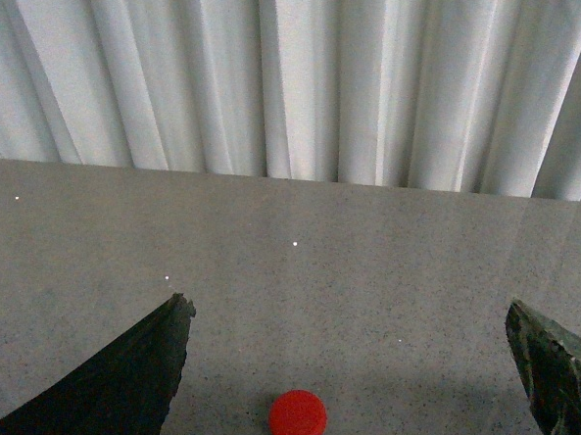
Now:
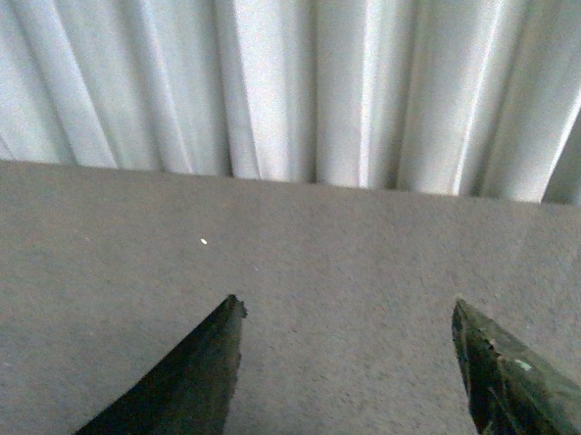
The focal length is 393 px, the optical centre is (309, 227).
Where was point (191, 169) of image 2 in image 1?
[232, 170]
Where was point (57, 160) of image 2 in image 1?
[117, 164]
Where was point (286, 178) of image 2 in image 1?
[313, 178]
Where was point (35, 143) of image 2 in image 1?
[100, 149]
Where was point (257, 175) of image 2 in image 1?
[288, 176]
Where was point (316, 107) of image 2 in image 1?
[340, 117]
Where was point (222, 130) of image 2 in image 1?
[260, 137]
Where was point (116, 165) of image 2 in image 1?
[168, 168]
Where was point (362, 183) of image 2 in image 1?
[377, 182]
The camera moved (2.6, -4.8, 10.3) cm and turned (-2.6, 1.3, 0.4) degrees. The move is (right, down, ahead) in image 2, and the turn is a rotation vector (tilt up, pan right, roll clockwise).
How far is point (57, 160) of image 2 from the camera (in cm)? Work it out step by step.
Match in image 1: (117, 164)
Lens distortion: small
Without the rotation = (117, 164) rotated by (2.6, -1.3, -0.4) degrees = (104, 146)
Shift in x = 104 - 57 = 47 px
Pixels from centre = 104 - 309 = -205 px
Depth = (focal length × move right - pixels from centre × move ahead) / shift = (393 × 2.6 - (-205) × 10.3) / 47 = (1021.8 - (-2111.5)) / 47 = 3133.3 / 47 = 66.7 cm
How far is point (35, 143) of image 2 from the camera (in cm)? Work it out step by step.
Match in image 1: (100, 149)
Lens distortion: small
Without the rotation = (100, 149) rotated by (2.6, -1.3, -0.4) degrees = (86, 131)
Shift in x = 86 - 35 = 51 px
Pixels from centre = 86 - 309 = -223 px
Depth = (focal length × move right - pixels from centre × move ahead) / shift = (393 × 2.6 - (-223) × 10.3) / 51 = (1021.8 - (-2296.9)) / 51 = 3318.7 / 51 = 65.1 cm
